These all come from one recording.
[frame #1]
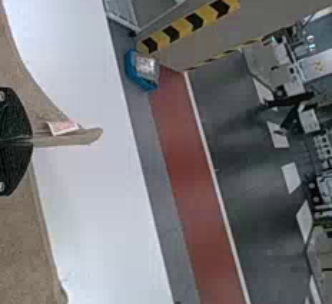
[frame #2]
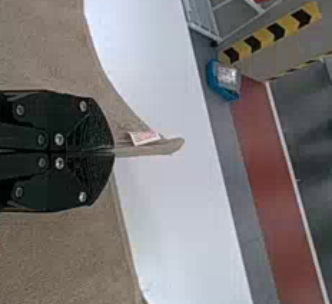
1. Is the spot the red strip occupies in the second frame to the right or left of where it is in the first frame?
Right
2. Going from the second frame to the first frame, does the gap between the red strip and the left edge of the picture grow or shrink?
Shrink
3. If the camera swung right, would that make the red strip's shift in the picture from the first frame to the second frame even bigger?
No
